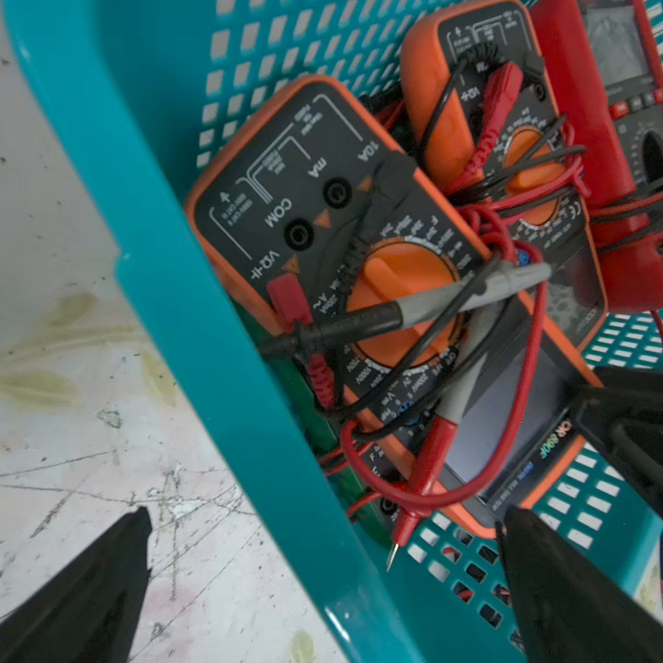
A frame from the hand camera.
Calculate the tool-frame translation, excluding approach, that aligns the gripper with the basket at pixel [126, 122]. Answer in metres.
0.038 metres left / 0.088 metres up.
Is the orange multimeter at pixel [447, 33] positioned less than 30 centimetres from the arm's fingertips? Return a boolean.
True
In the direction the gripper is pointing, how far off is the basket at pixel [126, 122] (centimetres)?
About 1.6 centimetres.
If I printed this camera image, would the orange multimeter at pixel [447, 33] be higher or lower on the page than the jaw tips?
Higher.
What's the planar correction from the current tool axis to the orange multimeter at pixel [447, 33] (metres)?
0.050 metres right / 0.118 metres up.
